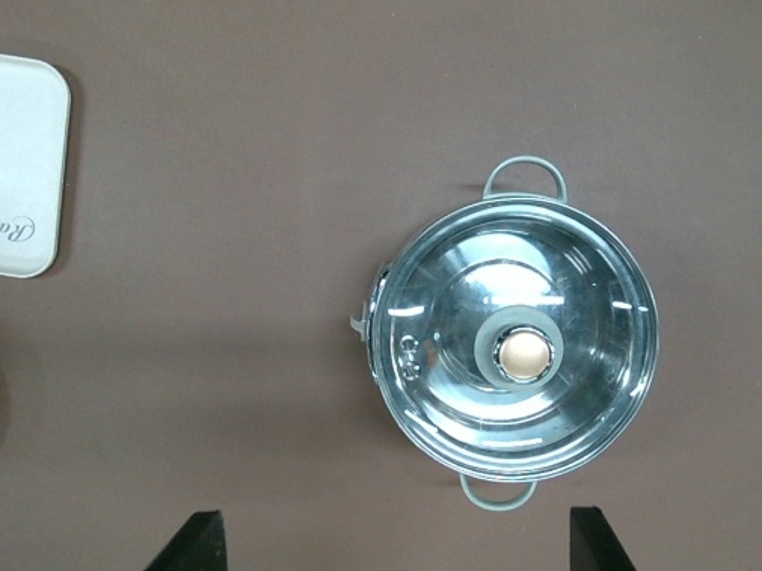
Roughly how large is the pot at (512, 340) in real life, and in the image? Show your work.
Physical size: about 26.6 cm
Opposite edges: (404, 432), (624, 246)
Size in the image = sqrt((624 - 404)^2 + (432 - 246)^2) = 288 px
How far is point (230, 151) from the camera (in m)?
0.60
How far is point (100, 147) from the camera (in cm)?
59.7
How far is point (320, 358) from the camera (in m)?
0.62
